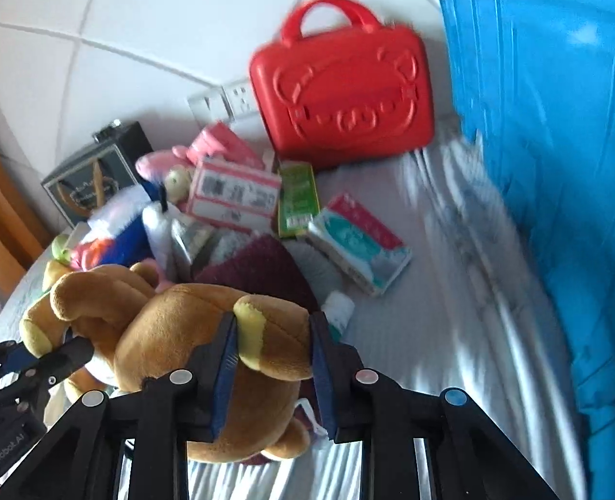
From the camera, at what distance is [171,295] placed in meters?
0.146

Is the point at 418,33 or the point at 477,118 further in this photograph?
the point at 418,33

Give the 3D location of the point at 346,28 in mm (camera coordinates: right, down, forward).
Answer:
(74, -353, 380)

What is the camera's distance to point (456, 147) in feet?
1.625

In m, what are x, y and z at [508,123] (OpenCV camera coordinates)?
(0.199, -0.118, 0.221)

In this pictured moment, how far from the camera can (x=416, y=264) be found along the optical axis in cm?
33.4

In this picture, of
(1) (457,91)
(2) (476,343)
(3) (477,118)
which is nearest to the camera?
(2) (476,343)

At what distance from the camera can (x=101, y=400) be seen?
0.058 meters

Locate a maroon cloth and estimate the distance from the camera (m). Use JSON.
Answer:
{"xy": [261, 270], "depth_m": 0.274}

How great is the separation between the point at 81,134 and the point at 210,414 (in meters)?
0.781

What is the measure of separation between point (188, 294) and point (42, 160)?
82.4cm

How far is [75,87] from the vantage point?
1.493 ft

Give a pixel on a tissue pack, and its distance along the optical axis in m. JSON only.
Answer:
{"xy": [357, 246], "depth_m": 0.321}

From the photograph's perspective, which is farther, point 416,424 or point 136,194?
point 136,194

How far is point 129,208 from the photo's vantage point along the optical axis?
35.2 cm

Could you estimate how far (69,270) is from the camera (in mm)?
363

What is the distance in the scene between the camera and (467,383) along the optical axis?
0.222 metres

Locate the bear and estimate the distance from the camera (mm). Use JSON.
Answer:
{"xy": [174, 333], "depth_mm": 130}

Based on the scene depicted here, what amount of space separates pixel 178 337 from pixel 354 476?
19.0 cm

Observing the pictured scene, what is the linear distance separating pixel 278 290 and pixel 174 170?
0.271 metres
